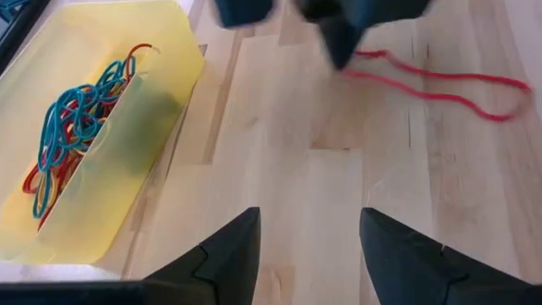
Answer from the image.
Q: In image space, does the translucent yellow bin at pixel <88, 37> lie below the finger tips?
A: no
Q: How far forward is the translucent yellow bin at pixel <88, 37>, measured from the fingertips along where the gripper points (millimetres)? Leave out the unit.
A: 303
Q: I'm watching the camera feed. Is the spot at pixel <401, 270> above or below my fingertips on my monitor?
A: below
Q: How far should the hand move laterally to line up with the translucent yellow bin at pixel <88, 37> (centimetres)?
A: 25.5 left
